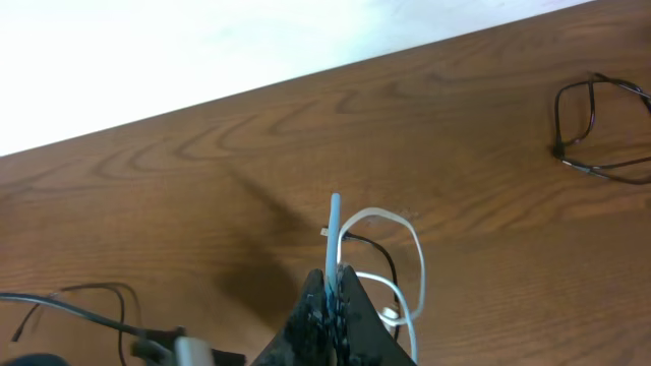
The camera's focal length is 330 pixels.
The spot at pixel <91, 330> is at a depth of 56.7 centimetres.
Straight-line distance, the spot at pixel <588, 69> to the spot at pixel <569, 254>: 29.6 centimetres.
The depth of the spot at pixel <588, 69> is 50.9 centimetres.
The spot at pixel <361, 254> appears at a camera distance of 49.8 centimetres.
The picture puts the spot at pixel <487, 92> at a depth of 53.8 centimetres.
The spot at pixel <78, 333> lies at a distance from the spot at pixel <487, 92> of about 81.0 centimetres.
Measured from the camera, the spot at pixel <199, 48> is 55.5 centimetres away.
